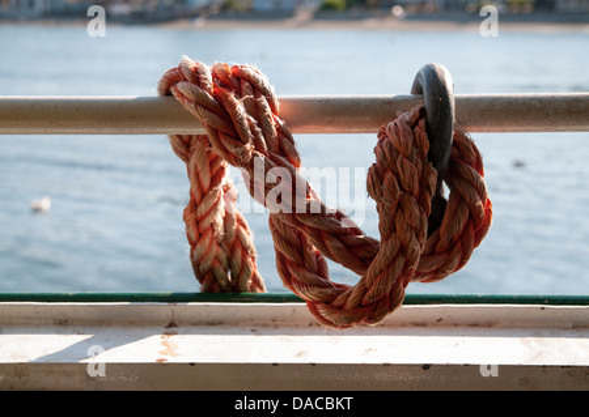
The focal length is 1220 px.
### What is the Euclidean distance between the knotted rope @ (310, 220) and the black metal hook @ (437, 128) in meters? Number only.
0.16

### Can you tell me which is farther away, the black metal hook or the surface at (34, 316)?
surface at (34, 316)

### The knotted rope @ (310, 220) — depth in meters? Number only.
1.29

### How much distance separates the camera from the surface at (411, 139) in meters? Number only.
1.26

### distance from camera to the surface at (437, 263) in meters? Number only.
1.29

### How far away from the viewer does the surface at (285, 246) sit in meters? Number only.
1.33

